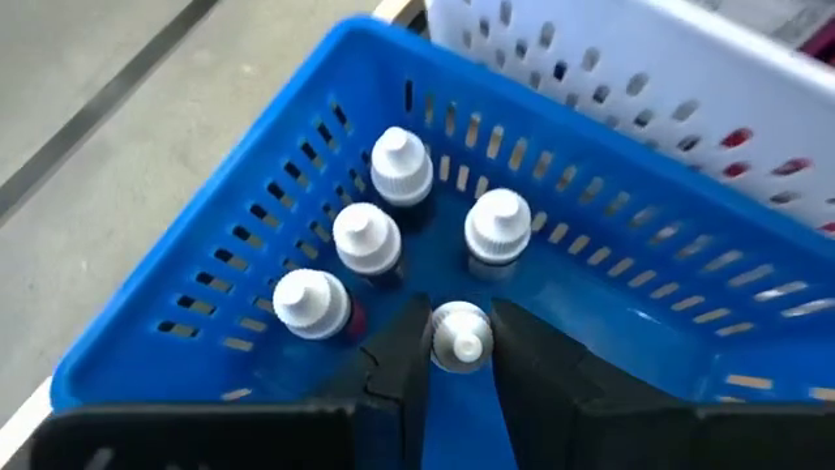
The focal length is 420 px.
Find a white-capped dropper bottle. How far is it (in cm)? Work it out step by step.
Position in the image: (401, 162)
Edges: (372, 179), (432, 179)
Apparent span = 432 − 372 = 60 px
True span ≈ 1.6 cm
Distance = focal length × true span / apparent span = 420 × 1.6 / 60 = 11.2 cm
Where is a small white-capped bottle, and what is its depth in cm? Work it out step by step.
Position in the image: (497, 223)
Edges: (465, 235), (530, 235)
Apparent span = 530 − 465 = 65 px
True span ≈ 1.7 cm
Distance = focal length × true span / apparent span = 420 × 1.7 / 65 = 11.0 cm
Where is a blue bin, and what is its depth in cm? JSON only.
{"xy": [671, 273], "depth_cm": 11.6}
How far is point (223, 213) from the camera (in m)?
0.096
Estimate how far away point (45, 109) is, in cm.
119.0
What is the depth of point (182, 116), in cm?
115.0
